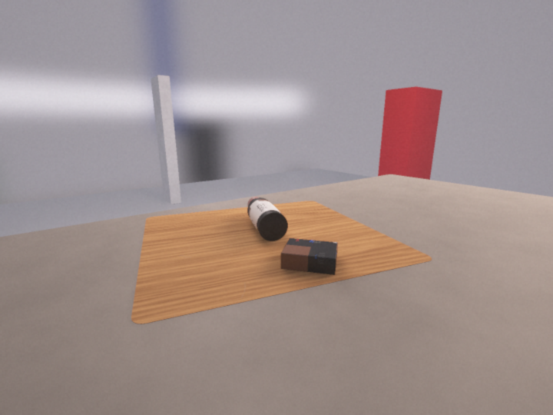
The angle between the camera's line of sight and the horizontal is 16 deg.
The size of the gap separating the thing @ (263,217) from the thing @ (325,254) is 4.5 centimeters.
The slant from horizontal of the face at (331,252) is 0 deg.
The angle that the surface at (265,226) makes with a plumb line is 0 deg.
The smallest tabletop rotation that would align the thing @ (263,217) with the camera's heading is 15 deg.
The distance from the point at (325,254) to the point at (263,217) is 12.3 centimeters.
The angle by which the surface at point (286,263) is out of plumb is 0 deg.
